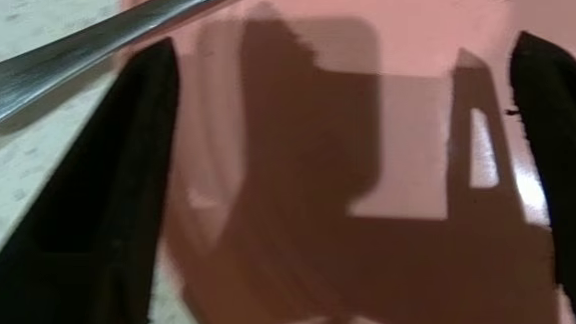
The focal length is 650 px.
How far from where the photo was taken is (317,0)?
15.2 centimetres

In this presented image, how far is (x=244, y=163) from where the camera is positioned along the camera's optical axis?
0.505 feet

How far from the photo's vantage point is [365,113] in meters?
0.151

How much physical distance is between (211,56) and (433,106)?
2.10 inches

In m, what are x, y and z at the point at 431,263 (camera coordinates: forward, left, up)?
(0.148, -0.032, -0.022)

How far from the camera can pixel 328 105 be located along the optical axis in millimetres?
152

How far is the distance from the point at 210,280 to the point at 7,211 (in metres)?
0.062

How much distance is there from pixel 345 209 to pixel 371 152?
1.4cm

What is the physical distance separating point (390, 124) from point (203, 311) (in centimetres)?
5.9

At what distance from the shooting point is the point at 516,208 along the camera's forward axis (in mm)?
146

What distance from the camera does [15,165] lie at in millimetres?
169

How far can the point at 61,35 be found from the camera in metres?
0.170

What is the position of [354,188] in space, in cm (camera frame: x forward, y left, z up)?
(15.1, -1.5, -0.6)

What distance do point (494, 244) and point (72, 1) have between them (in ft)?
0.400

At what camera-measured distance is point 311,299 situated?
15.1cm

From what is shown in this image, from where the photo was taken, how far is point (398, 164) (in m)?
0.150

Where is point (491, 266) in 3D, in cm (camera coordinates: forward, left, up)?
(14.6, -4.5, -2.3)

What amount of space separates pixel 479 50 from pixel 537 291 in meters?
0.054
